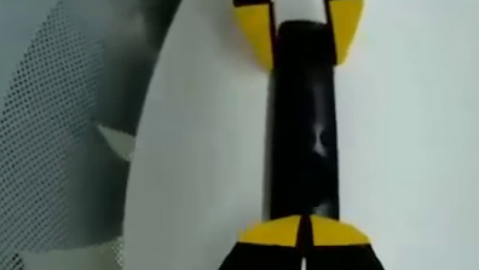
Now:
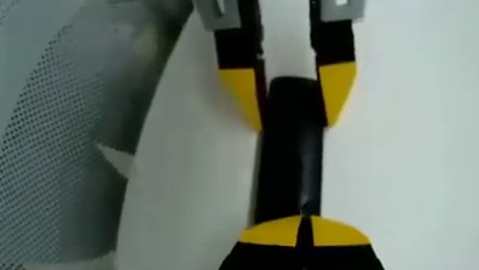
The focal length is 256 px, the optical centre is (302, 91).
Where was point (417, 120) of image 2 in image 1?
[421, 59]
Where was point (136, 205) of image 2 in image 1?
[143, 157]
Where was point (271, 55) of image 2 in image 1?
[279, 1]
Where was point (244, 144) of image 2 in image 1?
[258, 83]
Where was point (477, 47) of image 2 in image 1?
[469, 2]
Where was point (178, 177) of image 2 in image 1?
[189, 122]
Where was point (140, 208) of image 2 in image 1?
[149, 160]
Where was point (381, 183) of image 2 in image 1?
[394, 115]
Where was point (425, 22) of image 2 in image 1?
out of view
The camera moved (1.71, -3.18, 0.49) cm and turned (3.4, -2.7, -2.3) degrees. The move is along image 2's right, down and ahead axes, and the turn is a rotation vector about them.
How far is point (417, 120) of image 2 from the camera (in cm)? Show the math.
In image 1: (421, 59)
Lens distortion: too large to triangulate
Depth ≈ 17.7 cm
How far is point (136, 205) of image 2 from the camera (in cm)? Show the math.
In image 1: (143, 157)
Lens distortion: too large to triangulate
Depth ≈ 13.9 cm
